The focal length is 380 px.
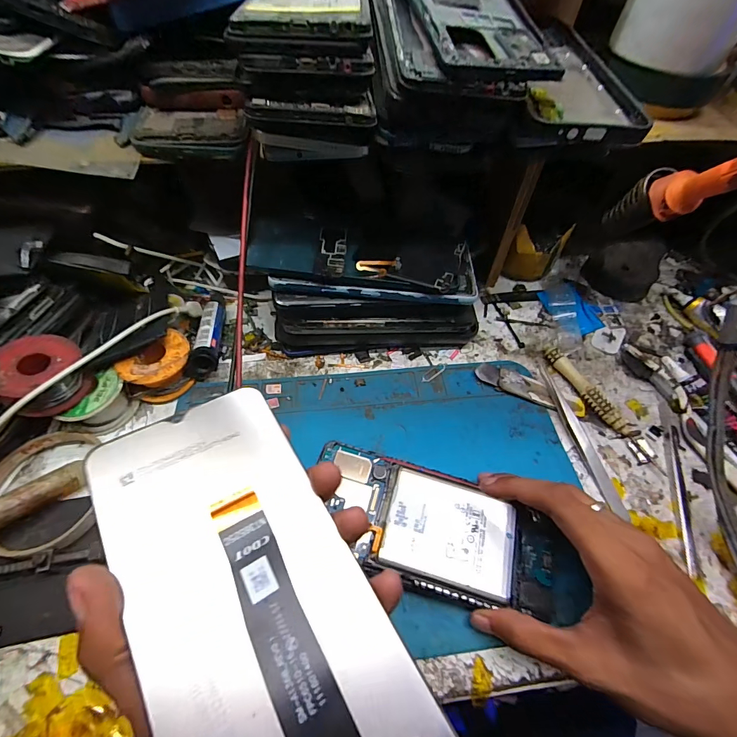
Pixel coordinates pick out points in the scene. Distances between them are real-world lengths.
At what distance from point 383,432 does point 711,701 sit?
0.212 metres

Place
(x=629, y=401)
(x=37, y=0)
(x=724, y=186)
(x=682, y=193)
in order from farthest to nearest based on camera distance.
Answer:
(x=629, y=401), (x=682, y=193), (x=724, y=186), (x=37, y=0)

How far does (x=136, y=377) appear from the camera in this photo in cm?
28.4

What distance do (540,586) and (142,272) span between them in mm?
390

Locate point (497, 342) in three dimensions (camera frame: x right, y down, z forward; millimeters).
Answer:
(121, -25, 359)

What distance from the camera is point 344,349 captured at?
346 millimetres

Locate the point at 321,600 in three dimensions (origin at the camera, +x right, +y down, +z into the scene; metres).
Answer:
(-0.016, 0.078, 0.129)

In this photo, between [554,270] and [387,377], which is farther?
[554,270]

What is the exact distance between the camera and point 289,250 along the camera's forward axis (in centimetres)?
29.3

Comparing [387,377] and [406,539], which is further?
[387,377]

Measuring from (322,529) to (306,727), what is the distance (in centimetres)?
5.4

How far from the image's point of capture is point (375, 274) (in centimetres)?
28.4

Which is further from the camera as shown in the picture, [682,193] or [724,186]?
[682,193]

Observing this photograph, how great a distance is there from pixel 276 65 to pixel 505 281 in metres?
0.288

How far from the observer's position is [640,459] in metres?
0.291

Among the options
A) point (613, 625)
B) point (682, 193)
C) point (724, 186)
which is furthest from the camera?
point (682, 193)

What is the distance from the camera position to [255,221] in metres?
0.311

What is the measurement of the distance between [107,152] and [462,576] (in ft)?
1.151

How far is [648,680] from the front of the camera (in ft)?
0.573

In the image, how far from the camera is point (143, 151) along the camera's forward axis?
256 millimetres

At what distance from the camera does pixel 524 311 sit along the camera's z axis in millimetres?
384

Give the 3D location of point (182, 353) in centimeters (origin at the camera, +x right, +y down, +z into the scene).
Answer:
(-14.6, -1.2, 30.0)

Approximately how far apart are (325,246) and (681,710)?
32.2 centimetres
